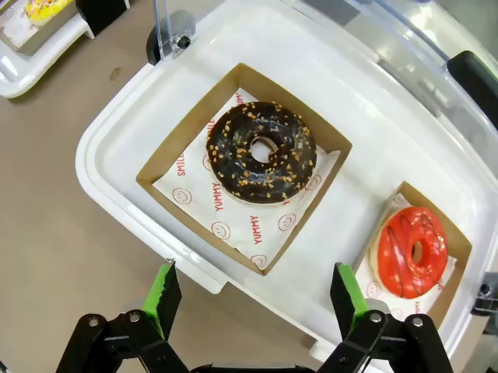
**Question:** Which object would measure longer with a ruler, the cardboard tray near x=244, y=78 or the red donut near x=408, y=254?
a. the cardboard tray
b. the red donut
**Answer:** a.

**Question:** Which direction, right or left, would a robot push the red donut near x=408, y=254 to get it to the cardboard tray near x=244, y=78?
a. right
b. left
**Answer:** b.

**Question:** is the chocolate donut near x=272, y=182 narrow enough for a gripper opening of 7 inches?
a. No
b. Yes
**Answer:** b.

